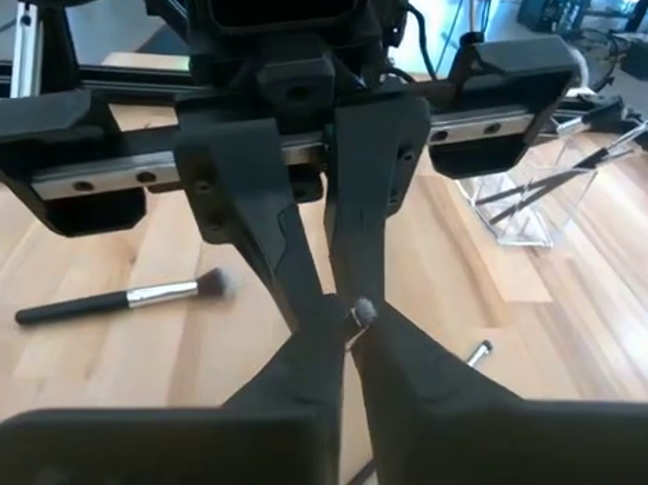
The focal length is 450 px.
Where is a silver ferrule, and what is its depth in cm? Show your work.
Position in the image: (147, 296)
Edge pixels: (127, 299), (197, 288)
Size in the image = sqrt((197 - 127)^2 + (299 - 288)^2) = 71 px
True size ≈ 4.6 cm
Distance = focal length * true size / size in the image = 450 * 4.6 / 71 = 29.2 cm
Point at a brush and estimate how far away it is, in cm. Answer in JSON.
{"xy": [214, 285], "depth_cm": 31.8}
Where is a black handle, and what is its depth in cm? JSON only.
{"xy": [107, 303], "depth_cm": 29.5}
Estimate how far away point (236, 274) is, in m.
0.335
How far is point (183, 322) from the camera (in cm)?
29.8
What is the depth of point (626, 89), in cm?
320.8
